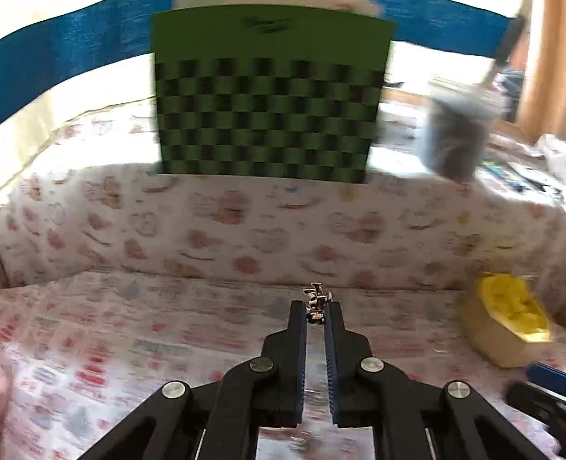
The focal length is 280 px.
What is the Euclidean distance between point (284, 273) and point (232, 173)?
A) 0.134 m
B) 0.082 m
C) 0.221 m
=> A
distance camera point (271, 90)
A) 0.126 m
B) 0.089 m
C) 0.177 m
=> C
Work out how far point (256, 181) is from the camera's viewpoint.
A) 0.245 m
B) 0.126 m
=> A
